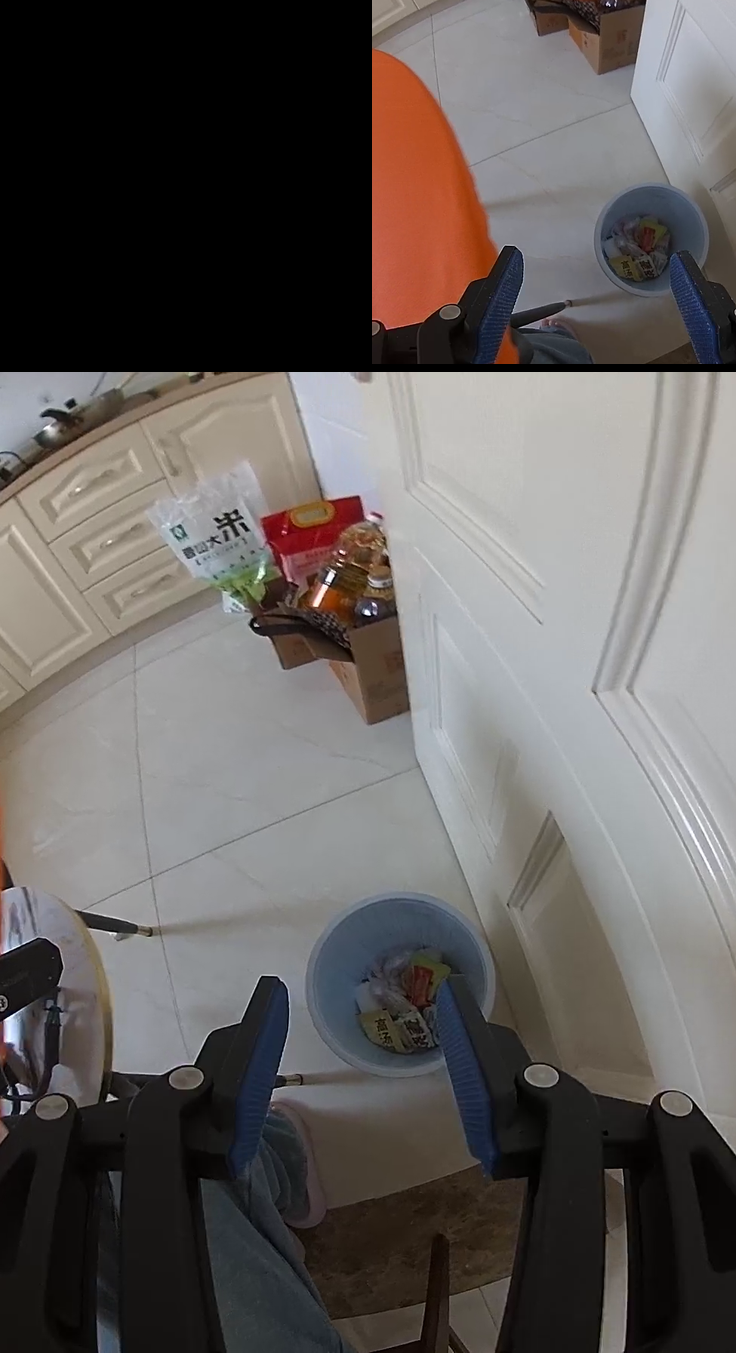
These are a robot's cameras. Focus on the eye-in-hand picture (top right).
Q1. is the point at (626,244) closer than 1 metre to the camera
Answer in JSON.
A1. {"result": true}

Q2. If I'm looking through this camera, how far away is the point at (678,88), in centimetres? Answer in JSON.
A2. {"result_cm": 60.2}

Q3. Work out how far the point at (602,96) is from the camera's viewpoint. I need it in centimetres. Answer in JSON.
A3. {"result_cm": 114.9}

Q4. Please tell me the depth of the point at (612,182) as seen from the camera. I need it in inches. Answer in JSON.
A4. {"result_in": 40.3}

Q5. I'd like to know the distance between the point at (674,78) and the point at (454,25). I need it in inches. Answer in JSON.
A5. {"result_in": 49.1}

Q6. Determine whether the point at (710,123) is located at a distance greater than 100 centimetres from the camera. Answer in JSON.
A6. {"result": false}

